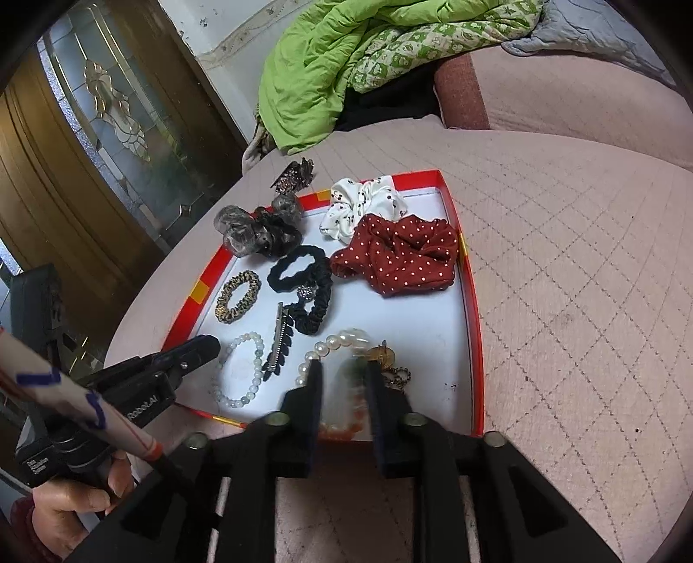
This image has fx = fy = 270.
Figure out the length of the red checked scrunchie at (412,253).
(A) 3.4 in (B) 1.8 in (C) 1.0 in (D) 0.5 in
A
please estimate depth for the red checked scrunchie at (412,253)
(A) 7.0 in (B) 70.5 in (C) 15.1 in (D) 32.6 in
A
